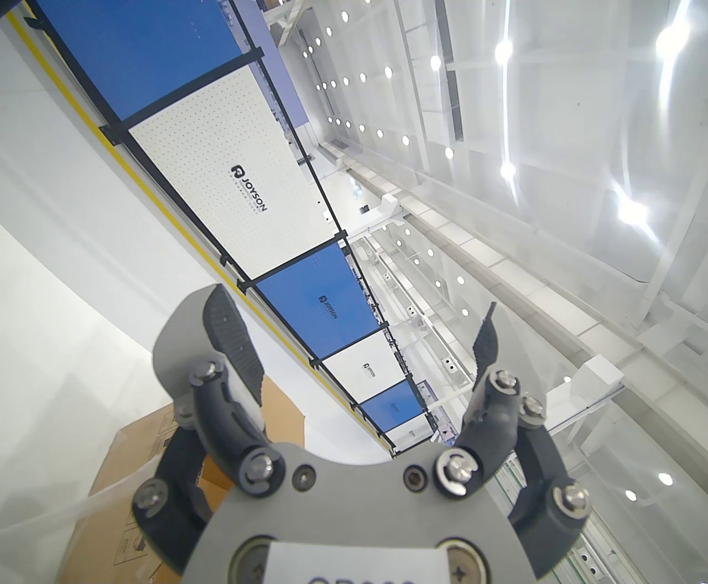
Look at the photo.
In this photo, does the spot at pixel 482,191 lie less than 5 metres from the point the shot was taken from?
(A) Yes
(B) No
B
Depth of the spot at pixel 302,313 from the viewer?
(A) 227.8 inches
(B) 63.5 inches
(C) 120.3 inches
C
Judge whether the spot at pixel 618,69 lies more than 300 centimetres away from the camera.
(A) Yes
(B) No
A
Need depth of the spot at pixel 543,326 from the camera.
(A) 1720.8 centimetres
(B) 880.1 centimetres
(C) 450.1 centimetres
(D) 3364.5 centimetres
B
